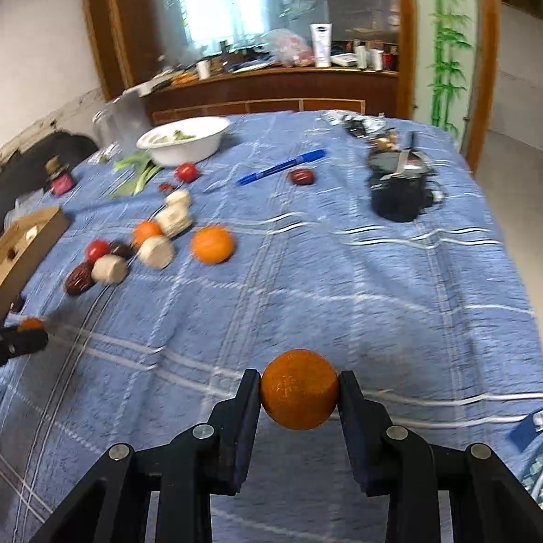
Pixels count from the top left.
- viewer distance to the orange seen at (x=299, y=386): 101 mm
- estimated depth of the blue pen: 357 mm
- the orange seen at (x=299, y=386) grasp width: 30 mm
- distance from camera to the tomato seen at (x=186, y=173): 337 mm
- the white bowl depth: 366 mm
